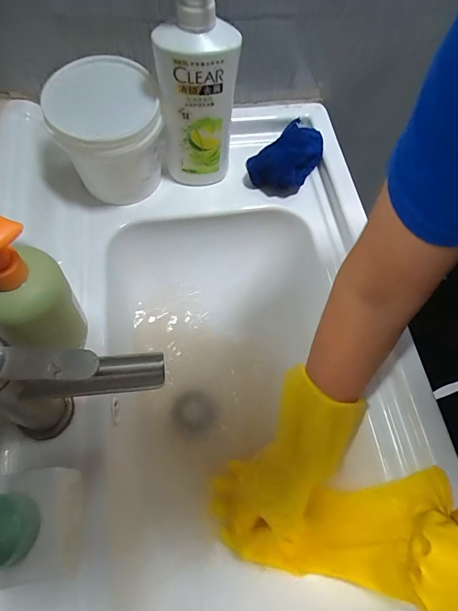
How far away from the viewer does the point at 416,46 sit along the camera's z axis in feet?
1.711

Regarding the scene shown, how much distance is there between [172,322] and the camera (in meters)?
0.555

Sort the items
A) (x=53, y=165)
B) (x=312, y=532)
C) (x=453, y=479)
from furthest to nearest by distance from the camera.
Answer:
(x=53, y=165) > (x=312, y=532) > (x=453, y=479)

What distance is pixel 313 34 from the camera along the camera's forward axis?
51.5 centimetres

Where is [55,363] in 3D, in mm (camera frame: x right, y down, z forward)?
(-115, 39, 252)

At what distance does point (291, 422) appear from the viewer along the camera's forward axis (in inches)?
14.26

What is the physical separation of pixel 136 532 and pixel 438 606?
0.291 m

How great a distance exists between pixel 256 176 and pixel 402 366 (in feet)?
1.015

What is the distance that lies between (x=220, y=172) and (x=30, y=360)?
36.3 centimetres

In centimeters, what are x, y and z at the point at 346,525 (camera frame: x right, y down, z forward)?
(12.2, 22.8, 39.4)

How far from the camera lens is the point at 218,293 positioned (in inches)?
22.14

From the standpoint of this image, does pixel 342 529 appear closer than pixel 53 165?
Yes

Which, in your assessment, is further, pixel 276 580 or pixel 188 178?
pixel 188 178

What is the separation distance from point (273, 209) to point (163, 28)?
245 mm

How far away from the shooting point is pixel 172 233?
20.42 inches

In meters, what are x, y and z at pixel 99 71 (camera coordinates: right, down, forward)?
(-0.146, -0.263, 0.425)

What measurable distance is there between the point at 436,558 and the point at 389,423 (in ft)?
0.430

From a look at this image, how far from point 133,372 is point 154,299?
0.268 metres

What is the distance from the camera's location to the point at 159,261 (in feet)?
1.759

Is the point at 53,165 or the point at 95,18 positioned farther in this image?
the point at 53,165

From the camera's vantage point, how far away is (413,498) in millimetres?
361

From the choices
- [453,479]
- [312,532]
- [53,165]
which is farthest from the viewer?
[53,165]

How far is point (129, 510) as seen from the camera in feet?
1.399
